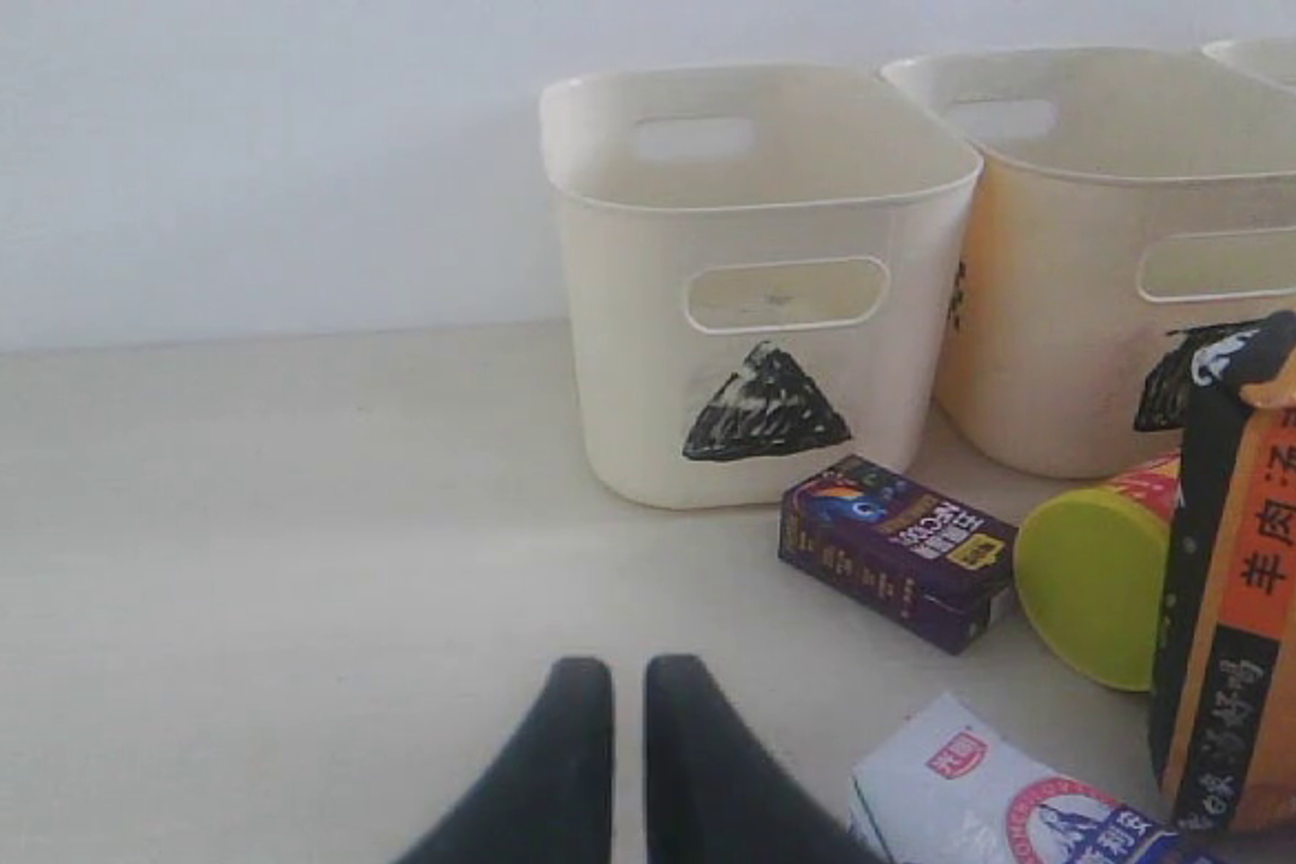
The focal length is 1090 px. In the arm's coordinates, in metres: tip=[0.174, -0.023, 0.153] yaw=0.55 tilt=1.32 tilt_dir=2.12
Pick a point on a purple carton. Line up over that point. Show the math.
Purple carton: pixel (896, 546)
Where the gripper would land: below the image
Offset right in the image ≈ 0.095 m
Offset up in the image ≈ 0.237 m
Image right, in the arm's axes = (cos(yaw), sin(yaw)) = (cos(0.55), sin(0.55)) = (0.853, 0.523)
Image up, in the arm's axes = (-sin(yaw), cos(yaw)) = (-0.523, 0.853)
Move = offset right × image right + offset up × image up = 0.095 × (0.853, 0.523) + 0.237 × (-0.523, 0.853) = (-0.043, 0.252) m
New position = tip + move = (0.174, -0.023) + (-0.043, 0.252) = (0.131, 0.229) m
Length of the move = √((-0.043)² + 0.252²) = 0.256 m
Lined up to begin with (within 0.02 m)? 0.256 ≥ 0.02, so no
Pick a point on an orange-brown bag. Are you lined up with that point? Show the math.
Orange-brown bag: pixel (1257, 599)
Where the gripper would land: below the image
Offset right in the image ≈ 0.150 m
Offset up in the image ≈ 0.125 m
Image right, in the arm's axes = (cos(yaw), sin(yaw)) = (cos(0.55), sin(0.55)) = (0.853, 0.523)
Image up, in the arm's axes = (-sin(yaw), cos(yaw)) = (-0.523, 0.853)
Move = offset right × image right + offset up × image up = 0.150 × (0.853, 0.523) + 0.125 × (-0.523, 0.853) = (0.063, 0.185) m
New position = tip + move = (0.174, -0.023) + (0.063, 0.185) = (0.237, 0.162) m
Length of the move = √(0.063² + 0.185²) = 0.195 m
Lined up (within 0.02 m)? 0.195 ≥ 0.02, so no
